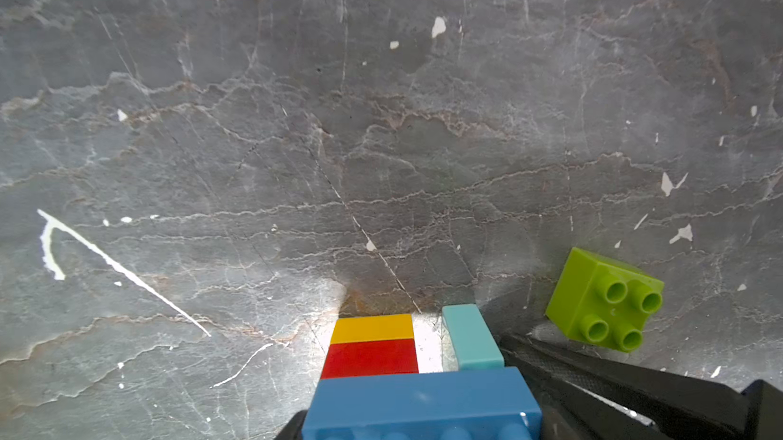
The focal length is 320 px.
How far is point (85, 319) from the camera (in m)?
0.126
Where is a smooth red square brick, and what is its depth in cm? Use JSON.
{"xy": [369, 357], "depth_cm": 11.1}
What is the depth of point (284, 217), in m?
0.122
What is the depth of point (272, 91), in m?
0.110
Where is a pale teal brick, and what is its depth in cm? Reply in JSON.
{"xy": [471, 336], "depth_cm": 12.0}
